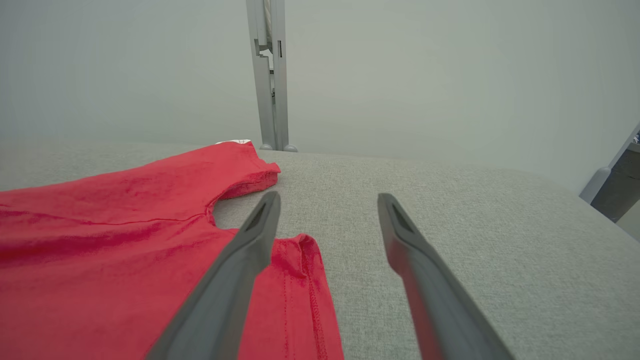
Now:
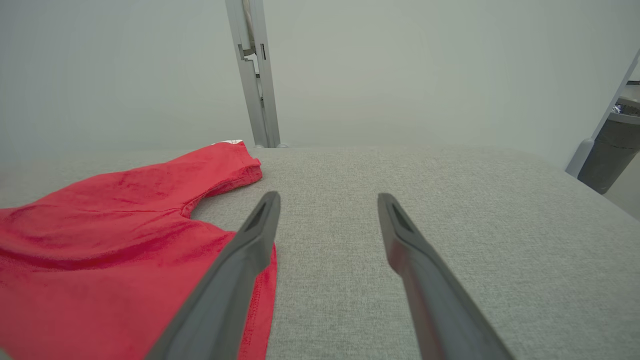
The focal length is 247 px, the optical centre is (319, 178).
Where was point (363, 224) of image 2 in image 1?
[380, 251]
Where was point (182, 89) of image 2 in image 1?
[192, 80]
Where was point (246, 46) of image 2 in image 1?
[262, 41]
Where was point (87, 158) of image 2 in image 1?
[87, 146]
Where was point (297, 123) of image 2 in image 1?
[308, 125]
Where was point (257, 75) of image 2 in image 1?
[271, 71]
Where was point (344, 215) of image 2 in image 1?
[359, 238]
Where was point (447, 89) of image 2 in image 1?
[467, 104]
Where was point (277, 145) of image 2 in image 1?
[285, 146]
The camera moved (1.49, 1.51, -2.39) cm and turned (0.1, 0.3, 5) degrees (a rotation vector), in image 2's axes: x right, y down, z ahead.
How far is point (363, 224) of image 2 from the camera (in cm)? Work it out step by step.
Same point in image 1: (380, 251)
Lens distortion: small
Without the rotation = (380, 251) rotated by (-0.1, -0.3, -5) degrees = (385, 246)
Disparity in x = 385 - 363 = 22 px
Pixels from centre = 385 - 319 = 66 px
Depth = (focal length * move right - pixels from centre * move ahead) / disparity = (247 * 1.49 - 66 * (-2.39)) / 22 = (368.03 - (-157.74)) / 22 = 525.77 / 22 = 23.9 cm
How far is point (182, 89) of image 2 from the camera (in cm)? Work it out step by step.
Same point in image 1: (192, 80)
Lens distortion: small
Without the rotation = (192, 80) rotated by (-0.1, -0.3, -5) degrees = (182, 92)
Disparity in y = 92 - 89 = 3 px, too small to triangulate
Estimated depth: about 64.1 cm
